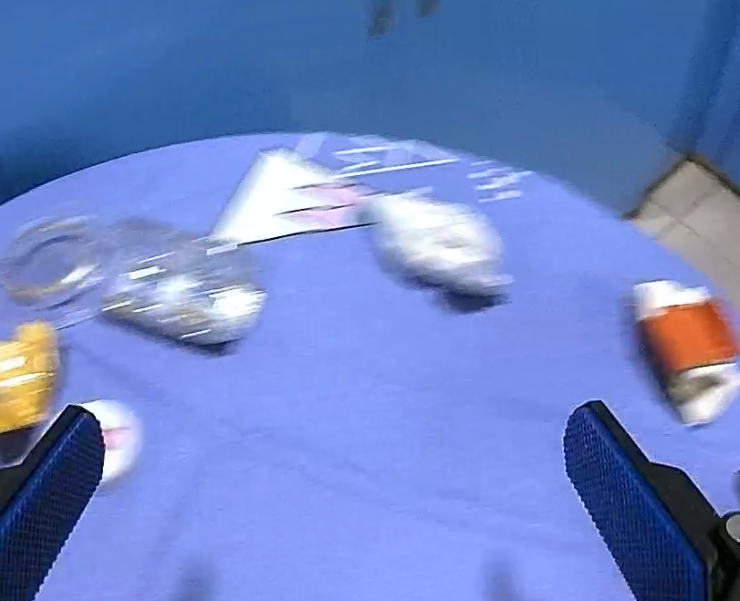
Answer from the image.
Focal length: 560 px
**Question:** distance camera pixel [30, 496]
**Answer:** approx. 76 millimetres

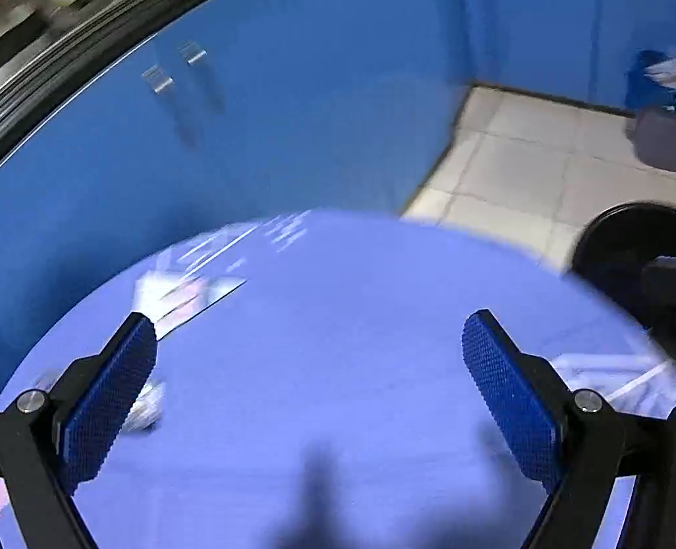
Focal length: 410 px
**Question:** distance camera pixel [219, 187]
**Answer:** approx. 528 millimetres

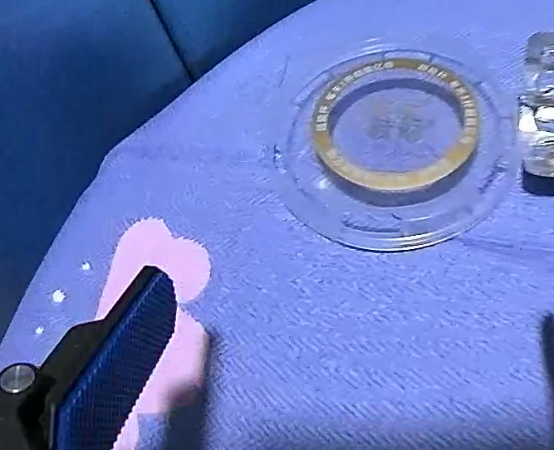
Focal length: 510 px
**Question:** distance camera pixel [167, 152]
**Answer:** approx. 195 millimetres

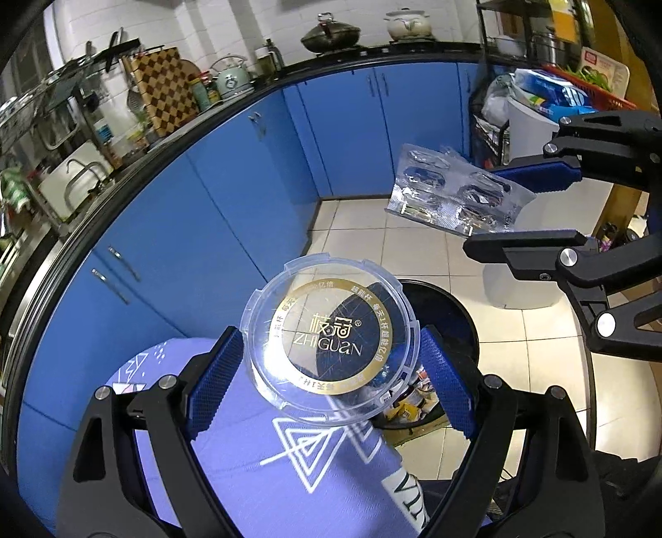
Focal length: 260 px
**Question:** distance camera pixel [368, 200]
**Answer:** approx. 1443 millimetres

